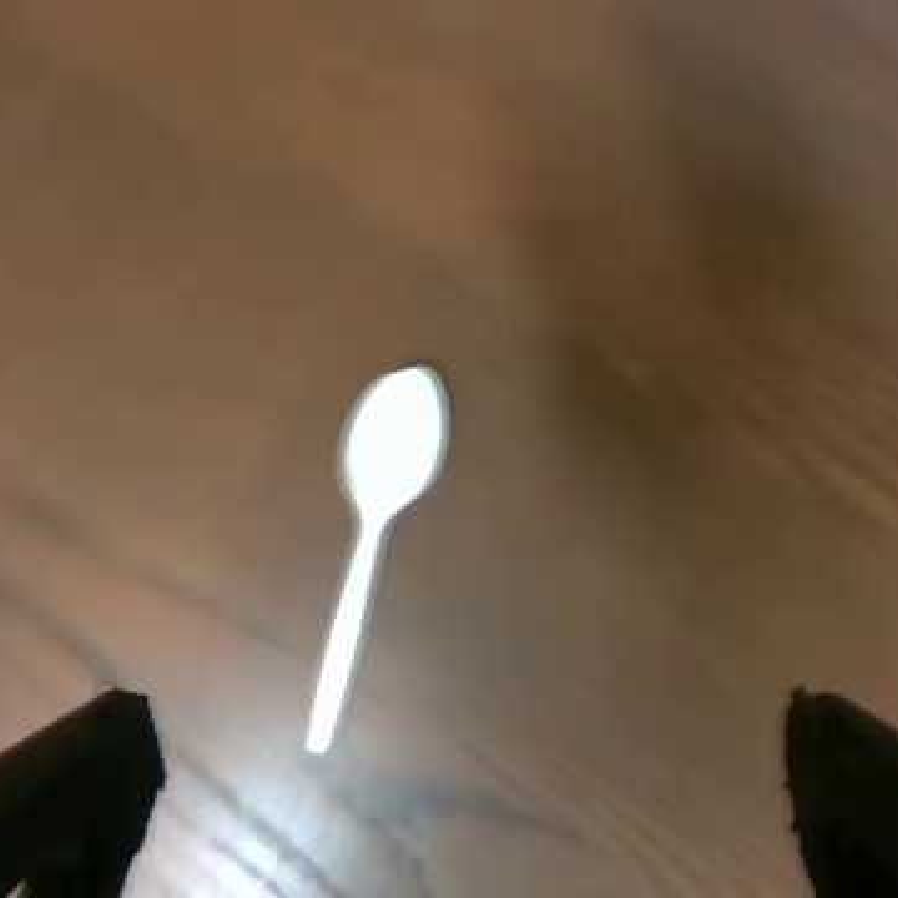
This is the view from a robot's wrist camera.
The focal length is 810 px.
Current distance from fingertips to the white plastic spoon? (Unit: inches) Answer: about 10.6 inches
